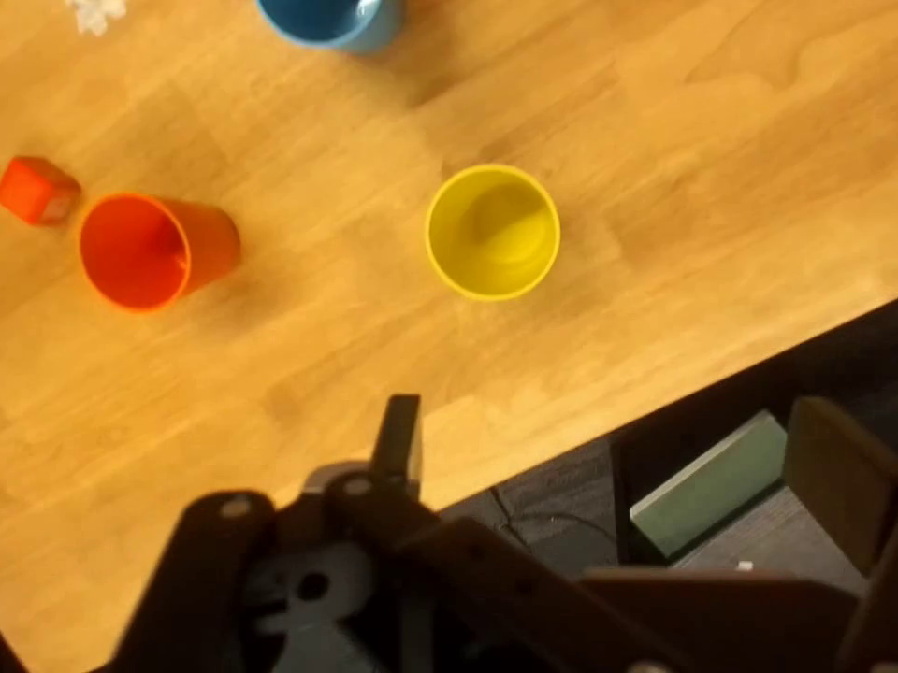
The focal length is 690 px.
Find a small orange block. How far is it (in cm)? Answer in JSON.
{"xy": [36, 190], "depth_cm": 49.0}
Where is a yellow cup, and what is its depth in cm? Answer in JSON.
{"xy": [493, 230], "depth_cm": 47.5}
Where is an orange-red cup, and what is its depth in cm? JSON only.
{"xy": [156, 241], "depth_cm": 49.1}
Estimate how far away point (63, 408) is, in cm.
57.2
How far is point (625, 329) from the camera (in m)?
0.477
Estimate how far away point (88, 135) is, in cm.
50.8
